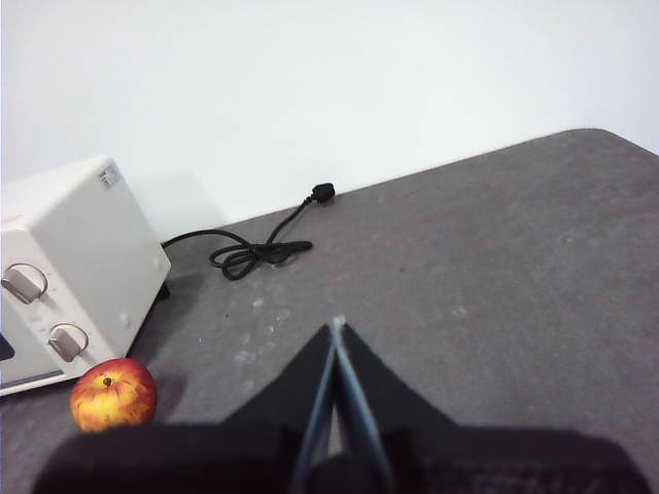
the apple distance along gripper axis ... 0.236 meters
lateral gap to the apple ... 0.198 meters to the left
